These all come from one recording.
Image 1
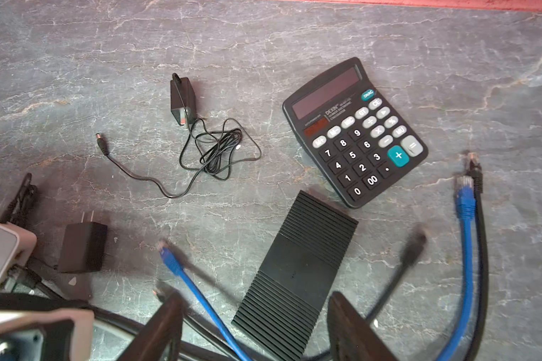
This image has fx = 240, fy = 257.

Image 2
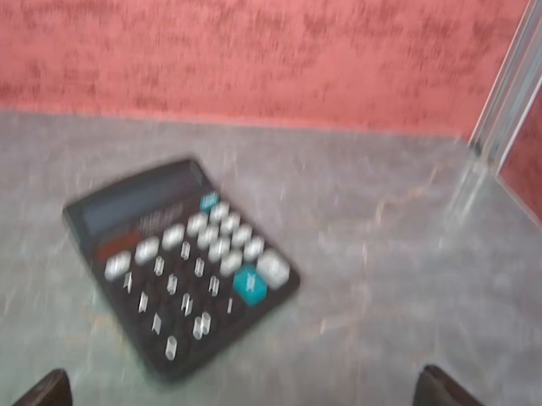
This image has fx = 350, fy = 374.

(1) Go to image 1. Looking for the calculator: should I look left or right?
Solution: right
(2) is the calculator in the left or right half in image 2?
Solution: left
